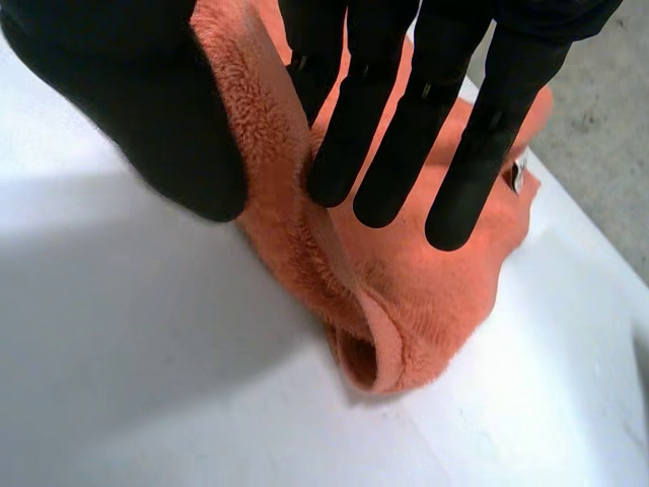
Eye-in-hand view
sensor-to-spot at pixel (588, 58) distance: 20.4in
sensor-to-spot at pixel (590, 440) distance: 7.8in
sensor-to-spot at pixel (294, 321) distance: 5.3in
